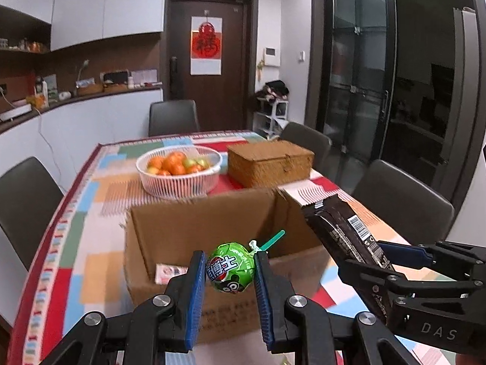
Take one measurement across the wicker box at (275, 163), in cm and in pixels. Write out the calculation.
True size ≈ 28.4 cm
Endpoints: (227, 167), (313, 161)
Apparent size = √((313 - 227)² + (167 - 161)²) = 86 px
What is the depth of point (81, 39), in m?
1.275
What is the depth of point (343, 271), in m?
0.153
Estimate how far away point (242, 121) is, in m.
2.636
